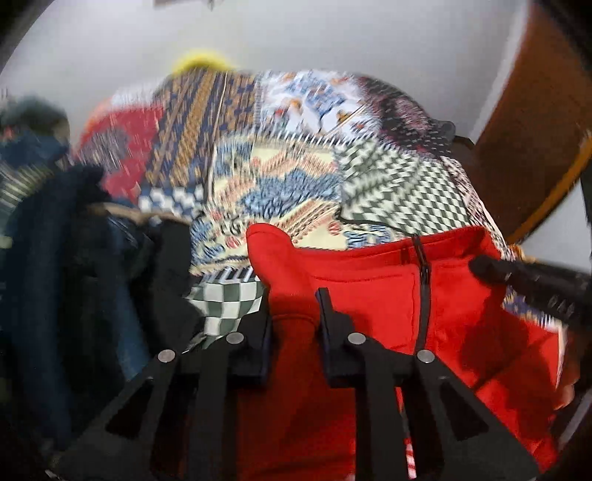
distance from camera to point (235, 91): 32.2 centimetres
point (469, 158) camera range: 140.4 centimetres
point (343, 197)-point (218, 67) closer to camera: point (343, 197)
lens-to-point (435, 174) distance: 34.2 centimetres
point (158, 366) distance to camera: 5.7 centimetres
